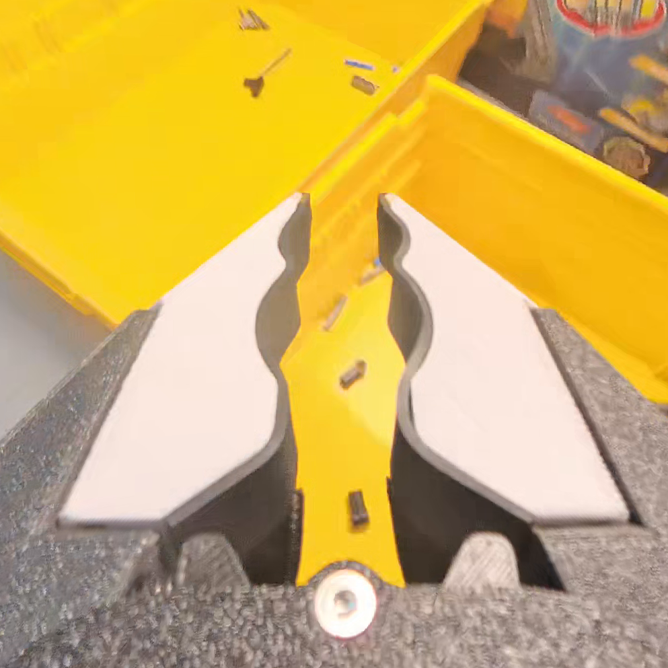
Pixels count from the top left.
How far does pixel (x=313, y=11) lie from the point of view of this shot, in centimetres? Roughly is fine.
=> Roughly 39 centimetres.
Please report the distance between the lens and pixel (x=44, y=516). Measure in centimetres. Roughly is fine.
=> Roughly 7 centimetres.
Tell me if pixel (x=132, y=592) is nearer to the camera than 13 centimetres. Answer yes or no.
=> Yes.
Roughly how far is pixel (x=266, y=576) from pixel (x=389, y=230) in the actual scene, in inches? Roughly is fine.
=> Roughly 6 inches.
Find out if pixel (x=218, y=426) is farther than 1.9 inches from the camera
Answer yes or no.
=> Yes.
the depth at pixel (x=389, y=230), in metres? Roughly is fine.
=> Roughly 0.12 metres.
